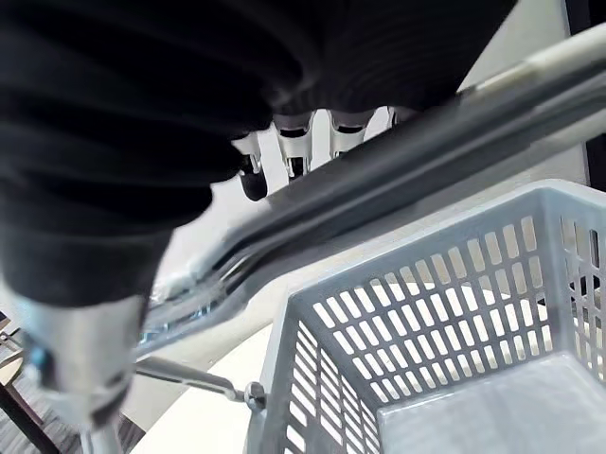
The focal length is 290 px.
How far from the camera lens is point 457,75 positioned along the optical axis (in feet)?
0.244

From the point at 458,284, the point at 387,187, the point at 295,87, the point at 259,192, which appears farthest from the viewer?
the point at 458,284

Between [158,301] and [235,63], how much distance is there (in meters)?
0.094

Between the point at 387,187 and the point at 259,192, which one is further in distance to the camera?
the point at 259,192

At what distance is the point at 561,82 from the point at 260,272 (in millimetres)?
99

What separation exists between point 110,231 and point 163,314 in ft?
0.204

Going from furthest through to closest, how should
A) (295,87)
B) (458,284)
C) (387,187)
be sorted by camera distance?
(458,284) > (387,187) > (295,87)

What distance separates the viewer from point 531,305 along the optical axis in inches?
11.76

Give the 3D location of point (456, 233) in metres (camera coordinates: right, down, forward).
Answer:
(0.139, -0.005, 0.248)

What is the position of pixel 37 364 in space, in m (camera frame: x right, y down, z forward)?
(-0.079, 0.039, 0.087)

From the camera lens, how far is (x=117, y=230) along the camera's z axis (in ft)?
0.208

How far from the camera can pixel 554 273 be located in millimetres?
280

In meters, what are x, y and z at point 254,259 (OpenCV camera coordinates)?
(-0.015, 0.008, 0.103)

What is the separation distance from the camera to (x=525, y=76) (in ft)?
0.236

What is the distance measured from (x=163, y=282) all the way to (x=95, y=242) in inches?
2.14

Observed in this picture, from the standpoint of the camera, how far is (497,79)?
0.075m

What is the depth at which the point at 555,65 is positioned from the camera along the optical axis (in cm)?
6.9

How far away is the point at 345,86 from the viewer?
0.068 metres

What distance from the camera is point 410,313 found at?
0.343 meters

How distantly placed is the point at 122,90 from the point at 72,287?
0.177ft

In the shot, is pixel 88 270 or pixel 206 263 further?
pixel 206 263

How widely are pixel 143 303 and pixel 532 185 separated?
1.032 feet

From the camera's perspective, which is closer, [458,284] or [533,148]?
[533,148]
